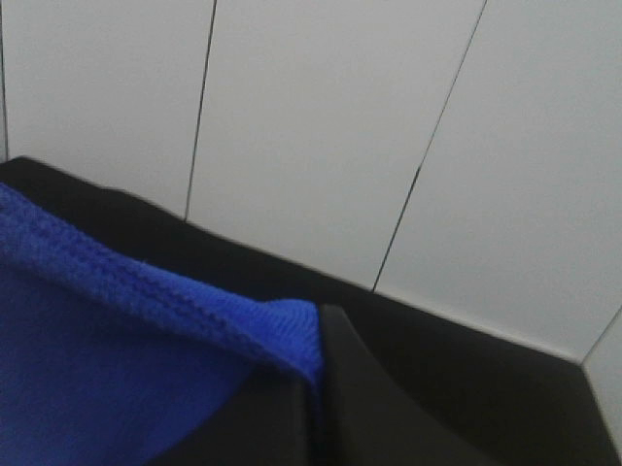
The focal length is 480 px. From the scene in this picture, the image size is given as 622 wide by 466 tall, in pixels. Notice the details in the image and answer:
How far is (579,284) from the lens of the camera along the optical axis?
797 millimetres

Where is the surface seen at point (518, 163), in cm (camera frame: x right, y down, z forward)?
(30.9, -7.9, 72.8)

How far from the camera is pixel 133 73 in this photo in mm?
816

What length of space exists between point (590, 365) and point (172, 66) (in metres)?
0.870

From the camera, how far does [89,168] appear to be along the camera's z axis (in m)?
0.934

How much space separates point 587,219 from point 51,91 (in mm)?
914

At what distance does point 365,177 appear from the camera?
31.78 inches

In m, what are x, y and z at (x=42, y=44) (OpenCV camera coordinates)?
(-0.455, -0.291, 0.830)

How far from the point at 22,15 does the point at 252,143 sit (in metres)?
0.431

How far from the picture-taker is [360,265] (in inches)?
35.38

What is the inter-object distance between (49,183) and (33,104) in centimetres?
15.8

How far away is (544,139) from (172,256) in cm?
62.6

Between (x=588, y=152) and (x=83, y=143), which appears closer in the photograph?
(x=588, y=152)

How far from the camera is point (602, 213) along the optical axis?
73.2 centimetres

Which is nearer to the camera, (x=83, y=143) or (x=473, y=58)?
(x=473, y=58)

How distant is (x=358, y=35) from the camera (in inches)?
28.10

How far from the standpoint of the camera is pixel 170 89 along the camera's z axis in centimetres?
81.8

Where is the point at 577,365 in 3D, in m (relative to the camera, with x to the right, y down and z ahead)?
(0.471, 0.264, 0.869)

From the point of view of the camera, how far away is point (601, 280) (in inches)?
30.83

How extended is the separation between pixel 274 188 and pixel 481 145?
13.86 inches
